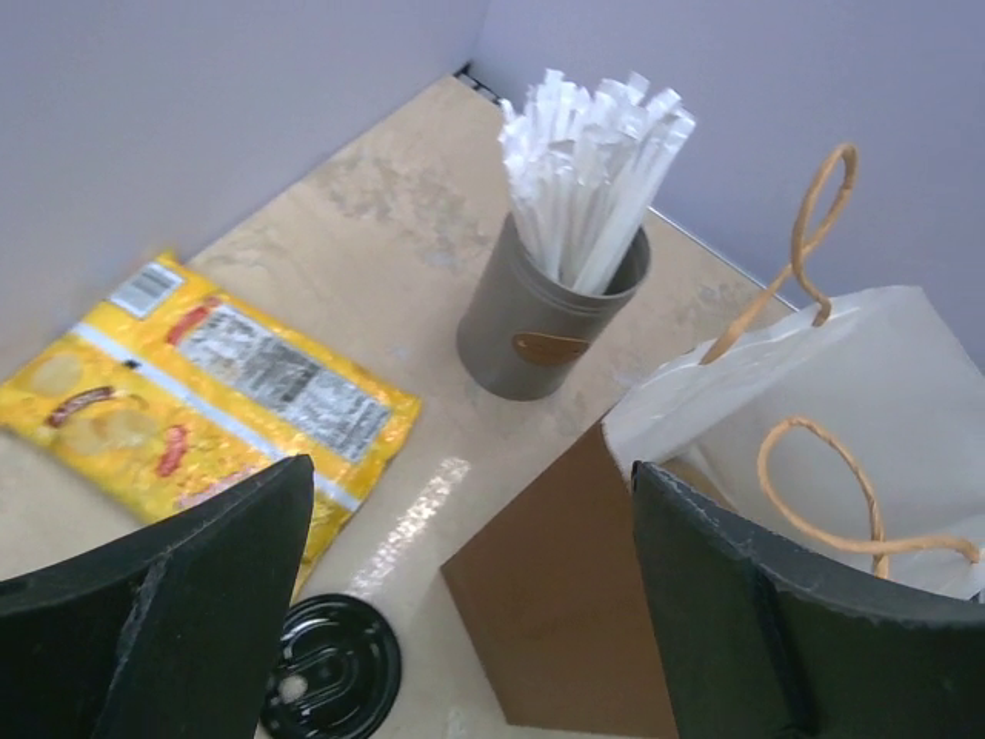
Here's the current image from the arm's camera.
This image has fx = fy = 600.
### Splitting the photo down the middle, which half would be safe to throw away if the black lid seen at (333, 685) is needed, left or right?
Right.

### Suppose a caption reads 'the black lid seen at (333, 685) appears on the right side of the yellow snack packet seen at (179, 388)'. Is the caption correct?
Yes.

